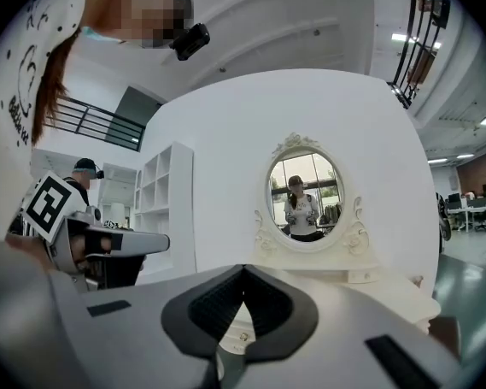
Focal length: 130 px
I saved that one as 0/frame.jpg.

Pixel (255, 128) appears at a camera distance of 963 mm.
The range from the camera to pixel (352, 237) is 531 mm.
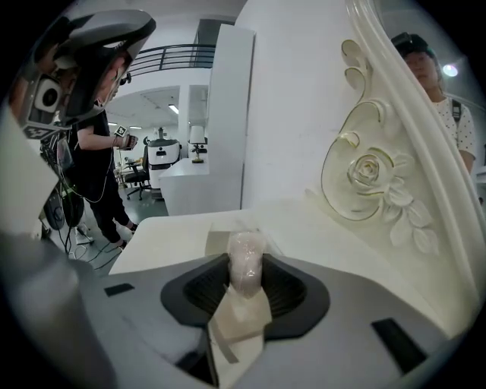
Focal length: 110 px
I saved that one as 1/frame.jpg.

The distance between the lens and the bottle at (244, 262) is 94 mm.
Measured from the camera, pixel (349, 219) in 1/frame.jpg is 139 mm away.
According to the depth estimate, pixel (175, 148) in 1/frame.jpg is 1678 mm from the camera.
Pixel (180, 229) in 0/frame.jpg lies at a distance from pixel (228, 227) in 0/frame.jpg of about 458 mm.
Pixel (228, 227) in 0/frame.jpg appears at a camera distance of 978 mm.
